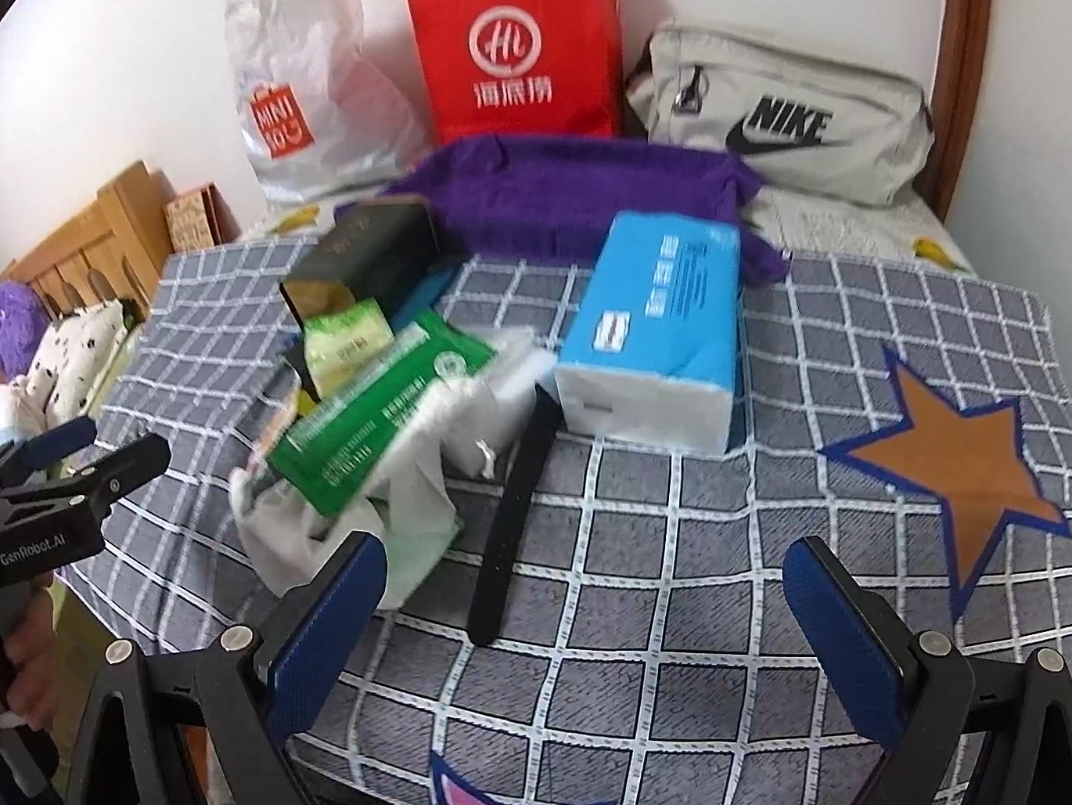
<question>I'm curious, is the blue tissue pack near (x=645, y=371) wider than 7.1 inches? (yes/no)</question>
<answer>no</answer>
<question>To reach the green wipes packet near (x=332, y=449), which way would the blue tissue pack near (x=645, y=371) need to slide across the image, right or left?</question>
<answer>left</answer>
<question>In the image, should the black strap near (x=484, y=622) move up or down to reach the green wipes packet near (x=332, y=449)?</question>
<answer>up</answer>
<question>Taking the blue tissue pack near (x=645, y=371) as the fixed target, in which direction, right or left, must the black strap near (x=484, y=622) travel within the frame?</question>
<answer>right</answer>
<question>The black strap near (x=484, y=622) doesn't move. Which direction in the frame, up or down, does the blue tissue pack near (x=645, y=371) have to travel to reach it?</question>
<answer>down</answer>
